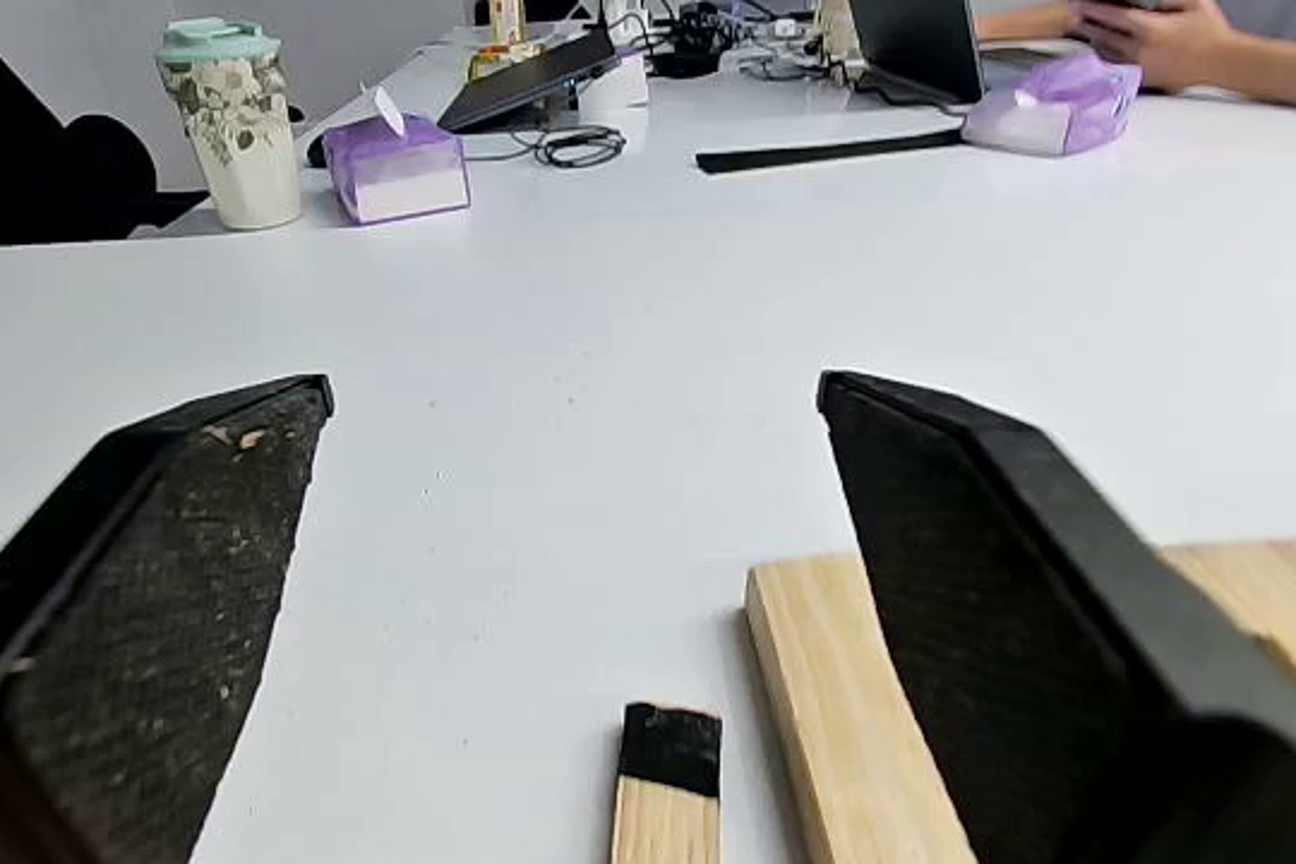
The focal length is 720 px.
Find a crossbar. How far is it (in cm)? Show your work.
Location: (666, 788)
Endpoints: (617, 788), (717, 789)
Size in pixels = sqrt((717 - 617)^2 + (789 - 788)^2) = 100 px
Real size: about 2.4 cm
Distance = focal length * real size / size in pixels = 720 * 2.4 / 100 = 17.3 cm
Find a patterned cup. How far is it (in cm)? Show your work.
Location: (231, 118)
Endpoints: (184, 130), (288, 114)
Size in pixels = sqrt((288 - 184)^2 + (130 - 114)^2) = 105 px
Real size: about 7.2 cm
Distance = focal length * real size / size in pixels = 720 * 7.2 / 105 = 49.4 cm
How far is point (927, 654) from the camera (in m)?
0.072
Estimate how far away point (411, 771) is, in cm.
18.8
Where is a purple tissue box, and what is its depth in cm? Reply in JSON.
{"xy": [394, 166], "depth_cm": 54.8}
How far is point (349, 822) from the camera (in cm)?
17.8
